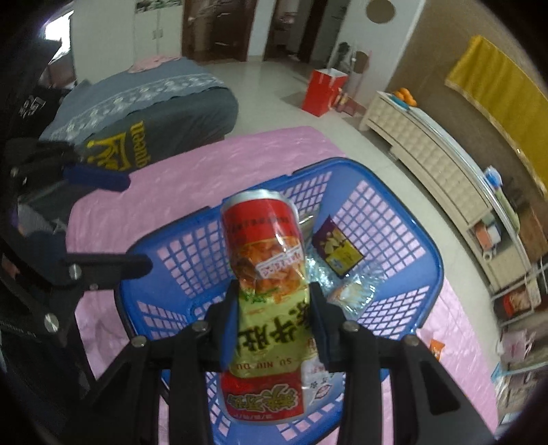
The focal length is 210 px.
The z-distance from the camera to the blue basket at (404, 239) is 20.4cm.
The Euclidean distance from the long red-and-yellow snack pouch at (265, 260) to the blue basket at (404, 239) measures 18.5cm.
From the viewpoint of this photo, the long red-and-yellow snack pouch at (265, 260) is 9.5cm away.
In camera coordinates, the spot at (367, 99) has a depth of 151.5cm.
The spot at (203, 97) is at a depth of 51.9cm.
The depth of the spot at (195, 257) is 16.5cm.
